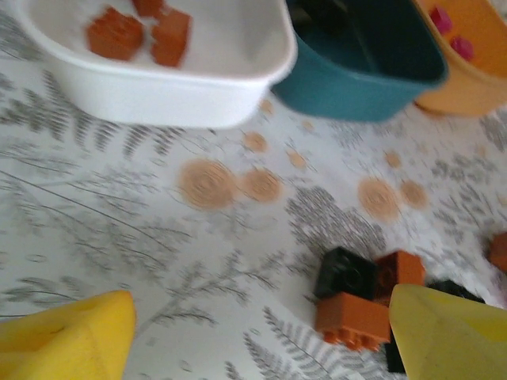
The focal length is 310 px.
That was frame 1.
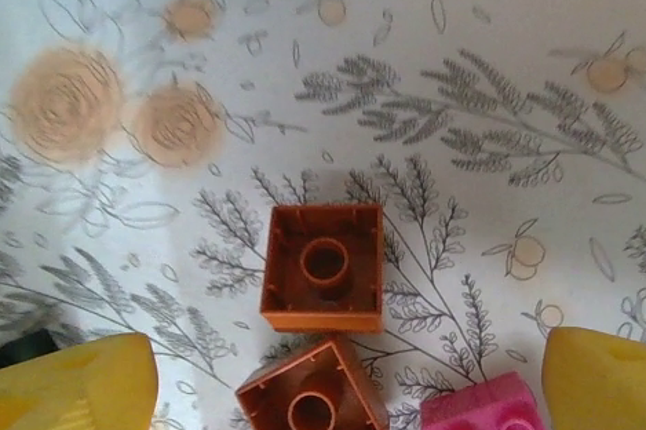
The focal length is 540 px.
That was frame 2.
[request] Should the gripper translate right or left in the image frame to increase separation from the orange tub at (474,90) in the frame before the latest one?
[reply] left
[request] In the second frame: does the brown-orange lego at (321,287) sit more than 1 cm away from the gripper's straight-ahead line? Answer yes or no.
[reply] Yes.
